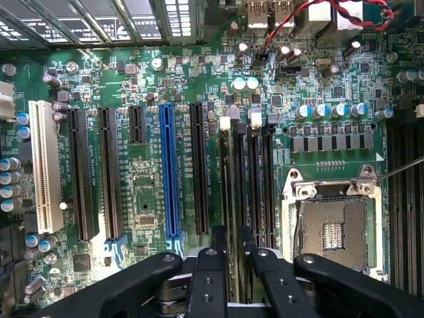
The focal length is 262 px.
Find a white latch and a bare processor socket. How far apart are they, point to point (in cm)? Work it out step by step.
White latch: pixel (225, 123), depth ≈ 17.0 cm
Bare processor socket: pixel (331, 232), depth ≈ 19.1 cm
Offset across the image ≈ 11.1 cm
Depth offset = 19.1 - 17.0 = 2.1 cm
Total distance = √(offset across the image² + depth offset²) = √(11.1² + 2.1²) = 11.3 cm
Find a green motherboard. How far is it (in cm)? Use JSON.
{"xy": [149, 192], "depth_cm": 18.6}
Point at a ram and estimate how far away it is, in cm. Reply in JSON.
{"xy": [232, 185], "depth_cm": 18.4}
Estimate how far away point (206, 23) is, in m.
0.182
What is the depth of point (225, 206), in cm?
18.6
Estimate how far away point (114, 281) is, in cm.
8.6
